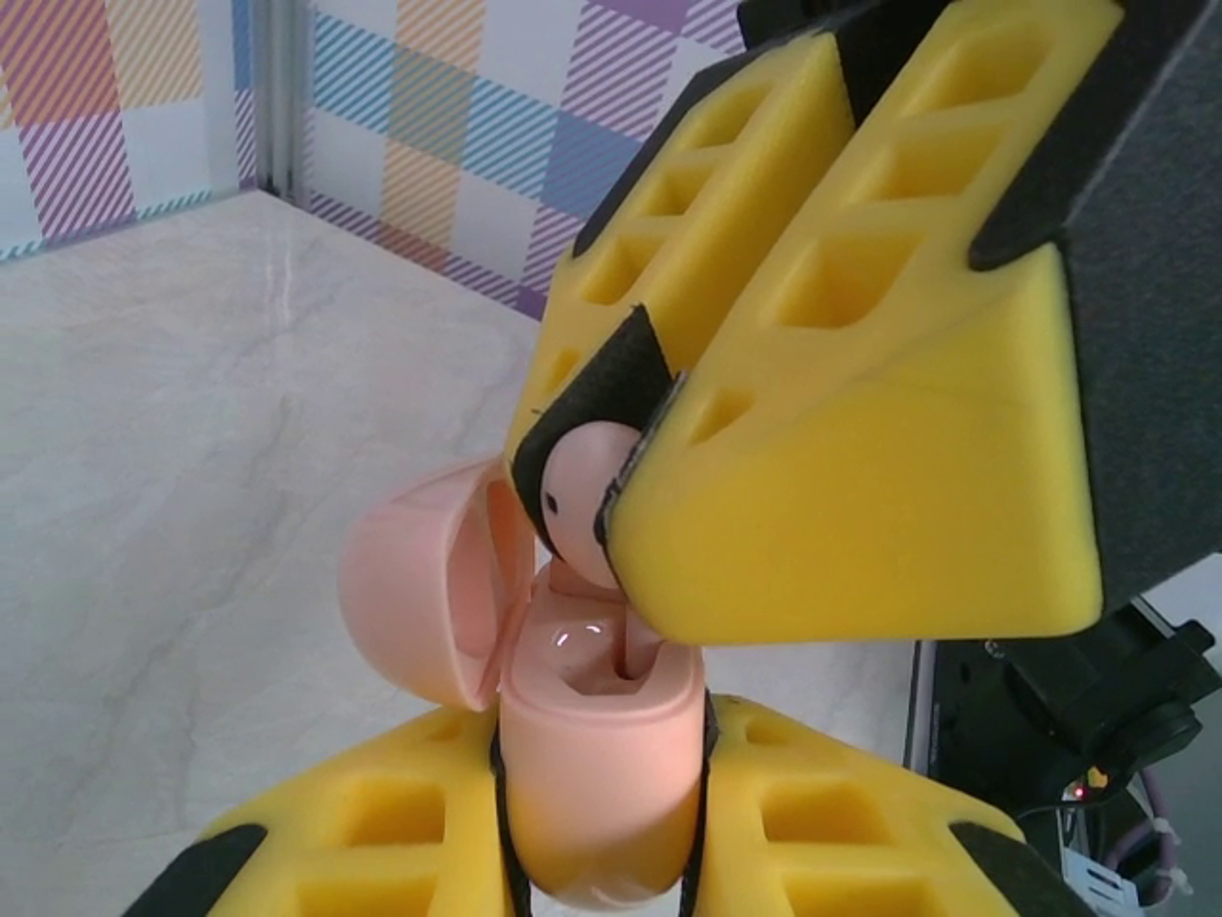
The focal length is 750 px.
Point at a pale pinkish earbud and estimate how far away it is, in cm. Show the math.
Position in the image: (587, 457)
Edges: (573, 568), (597, 423)
Apparent size = sqrt((597 - 573)^2 + (568 - 423)^2) = 147 px
Actual size: about 1.5 cm
Depth = focal length * actual size / apparent size = 750 * 1.5 / 147 = 7.7 cm
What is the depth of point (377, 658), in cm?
7.0
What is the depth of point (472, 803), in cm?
6.3
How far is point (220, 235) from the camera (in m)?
0.664
